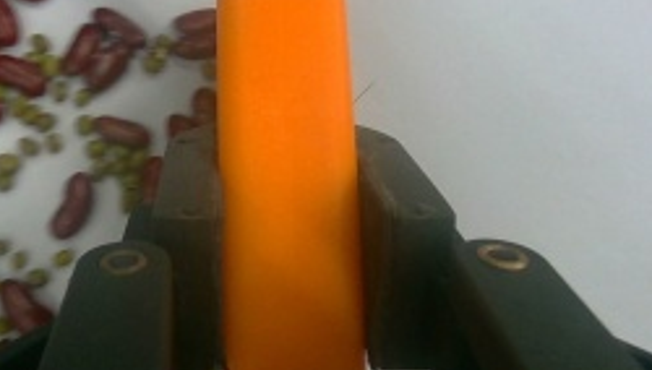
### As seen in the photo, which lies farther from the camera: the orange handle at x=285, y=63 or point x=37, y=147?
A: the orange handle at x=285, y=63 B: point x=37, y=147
B

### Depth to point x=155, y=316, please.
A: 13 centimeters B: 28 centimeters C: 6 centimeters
C

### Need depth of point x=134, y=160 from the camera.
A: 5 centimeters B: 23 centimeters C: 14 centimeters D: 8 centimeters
C

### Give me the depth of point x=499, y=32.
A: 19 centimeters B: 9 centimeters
A

